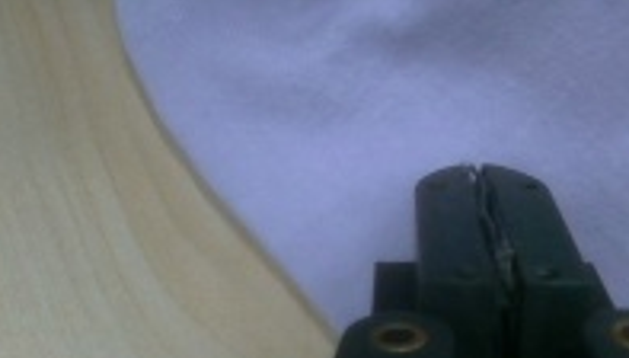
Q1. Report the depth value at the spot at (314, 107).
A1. 0.108m, roughly.

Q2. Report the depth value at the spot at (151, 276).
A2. 0.125m, roughly.

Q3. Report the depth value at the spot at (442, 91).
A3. 0.104m, roughly.

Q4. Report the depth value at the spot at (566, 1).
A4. 0.099m, roughly.

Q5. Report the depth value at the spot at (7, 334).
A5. 0.127m, roughly.

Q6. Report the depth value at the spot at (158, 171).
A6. 0.132m, roughly.

